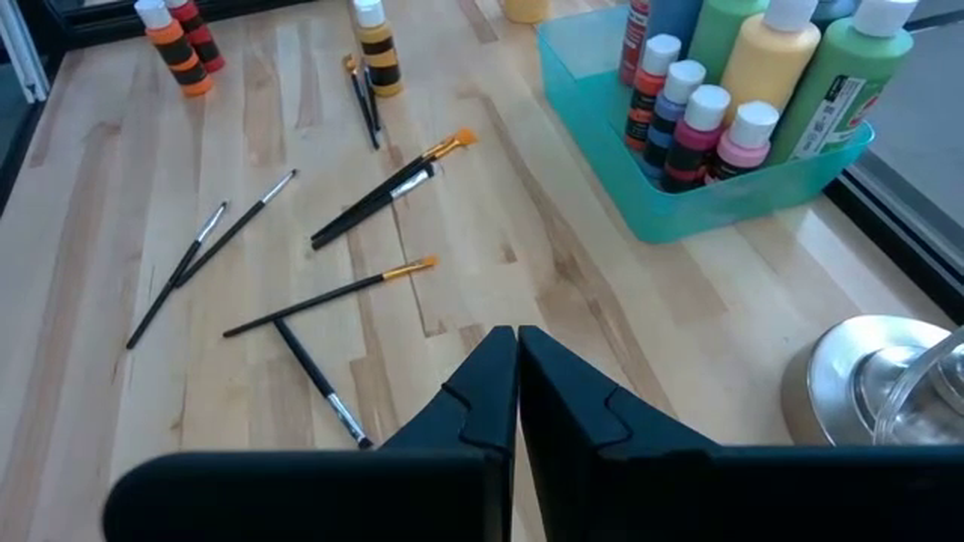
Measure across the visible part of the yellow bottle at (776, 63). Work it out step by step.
Real span ≈ 4.7 cm
Edges: (736, 45), (800, 74)
Apparent span = √((800 − 736)² + (74 − 45)²) = 70 px
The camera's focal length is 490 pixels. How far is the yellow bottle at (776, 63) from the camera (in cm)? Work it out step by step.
Depth = focal length × real span ÷ apparent span = 490 × 4.7 ÷ 70 = 32.9 cm
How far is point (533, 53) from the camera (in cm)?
56.3
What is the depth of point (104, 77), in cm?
59.4
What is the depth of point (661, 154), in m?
0.411
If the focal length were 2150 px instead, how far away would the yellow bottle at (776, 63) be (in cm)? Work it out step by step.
Depth = focal length × real span ÷ apparent span = 2150 × 4.7 ÷ 70 = 144.4 cm
